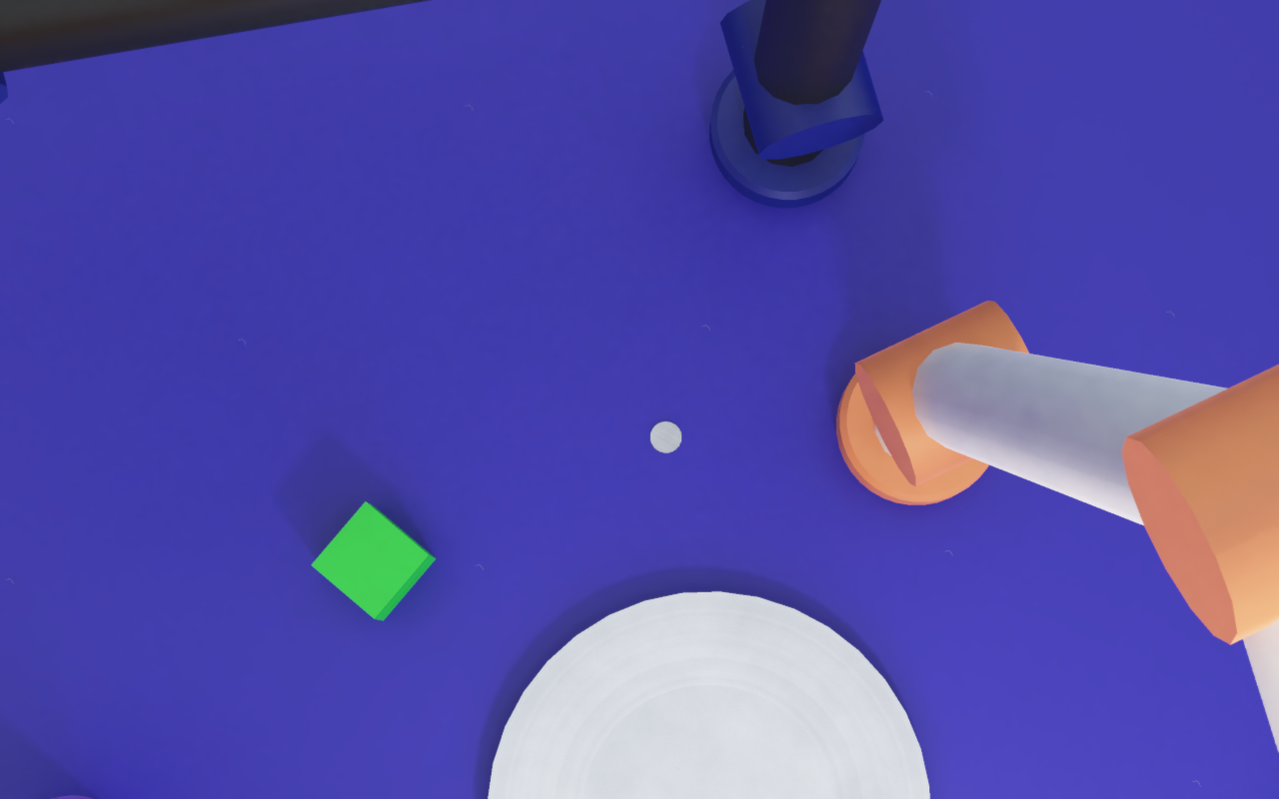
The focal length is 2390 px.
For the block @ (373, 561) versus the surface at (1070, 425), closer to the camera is the surface at (1070, 425).
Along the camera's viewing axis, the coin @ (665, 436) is 1.49 m out.
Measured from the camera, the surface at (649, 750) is 1.46 m away.
